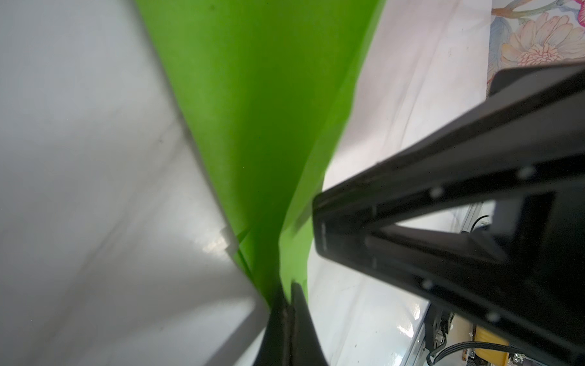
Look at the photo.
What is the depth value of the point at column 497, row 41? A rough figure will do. about 17 inches
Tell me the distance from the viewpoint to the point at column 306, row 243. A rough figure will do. about 4 inches
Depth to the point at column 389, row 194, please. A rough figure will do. about 2 inches
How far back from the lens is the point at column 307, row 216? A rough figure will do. about 4 inches
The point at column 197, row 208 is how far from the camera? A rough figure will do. about 3 inches
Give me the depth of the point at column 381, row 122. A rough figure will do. about 6 inches
